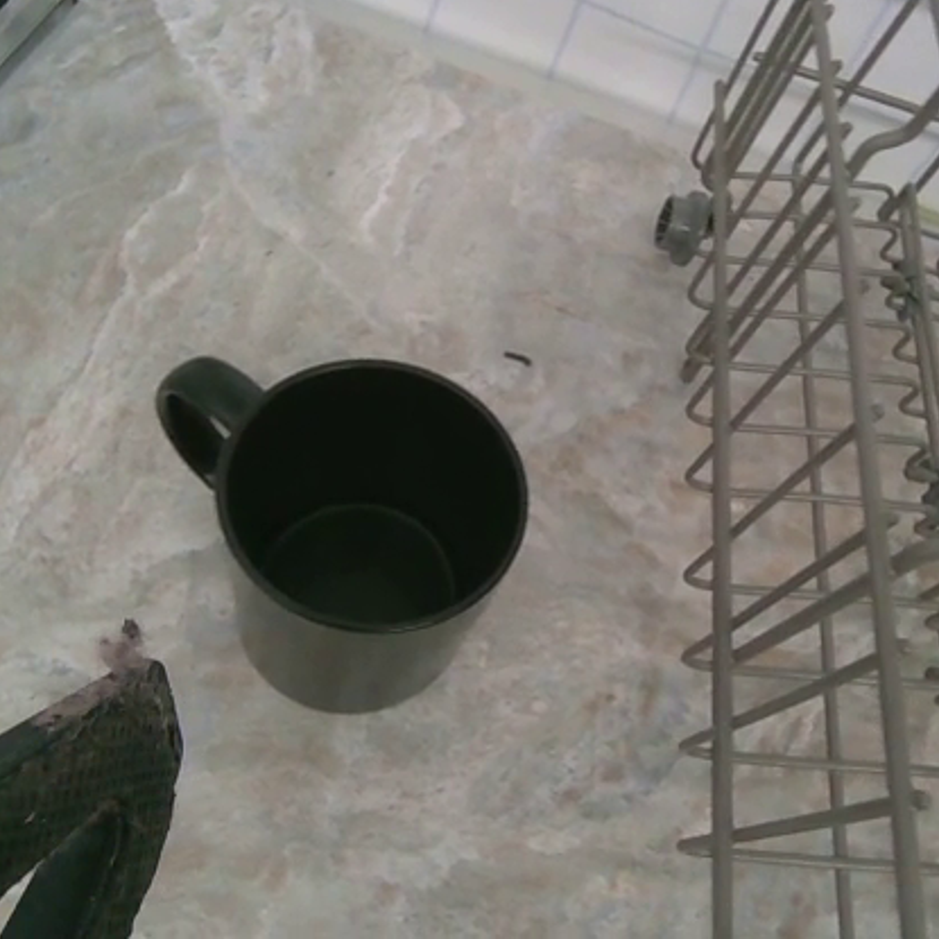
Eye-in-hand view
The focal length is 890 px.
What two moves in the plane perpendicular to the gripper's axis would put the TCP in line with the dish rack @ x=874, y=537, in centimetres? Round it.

right 6cm / down 4cm

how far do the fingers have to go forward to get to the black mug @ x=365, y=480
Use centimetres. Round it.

19cm

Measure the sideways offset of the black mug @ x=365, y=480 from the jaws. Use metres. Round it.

left 0.08m

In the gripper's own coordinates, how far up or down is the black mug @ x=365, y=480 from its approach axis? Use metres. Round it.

down 0.09m

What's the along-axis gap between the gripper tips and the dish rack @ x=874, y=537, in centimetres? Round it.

9cm

